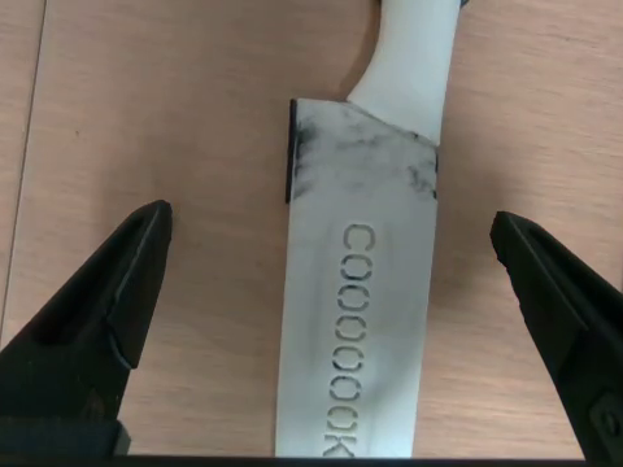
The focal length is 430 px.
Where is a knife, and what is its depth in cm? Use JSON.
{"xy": [365, 138], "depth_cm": 14.6}
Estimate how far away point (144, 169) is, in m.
0.152
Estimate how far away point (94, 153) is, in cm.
15.1
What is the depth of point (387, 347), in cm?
14.6
